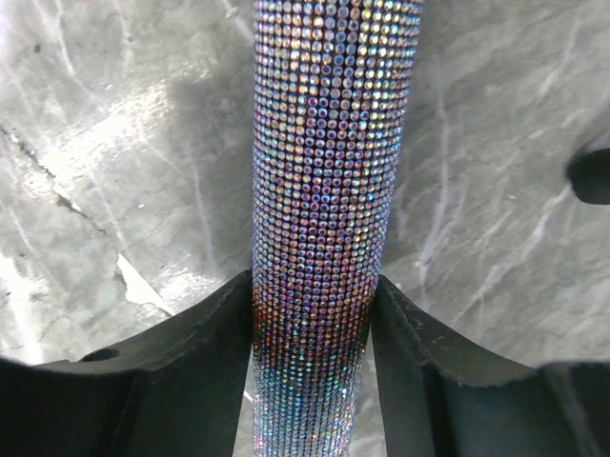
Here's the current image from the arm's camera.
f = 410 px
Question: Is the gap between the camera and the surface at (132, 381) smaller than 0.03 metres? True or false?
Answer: false

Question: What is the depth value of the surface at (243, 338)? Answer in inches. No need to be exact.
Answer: Roughly 5 inches from the viewpoint.

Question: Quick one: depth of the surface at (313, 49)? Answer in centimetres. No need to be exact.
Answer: Maybe 9 centimetres.

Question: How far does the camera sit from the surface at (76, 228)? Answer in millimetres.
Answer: Somewhere near 139 millimetres.

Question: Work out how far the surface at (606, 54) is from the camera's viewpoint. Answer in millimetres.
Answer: Its depth is about 130 millimetres.

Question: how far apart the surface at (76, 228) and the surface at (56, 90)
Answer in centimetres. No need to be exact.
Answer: Approximately 4 centimetres.

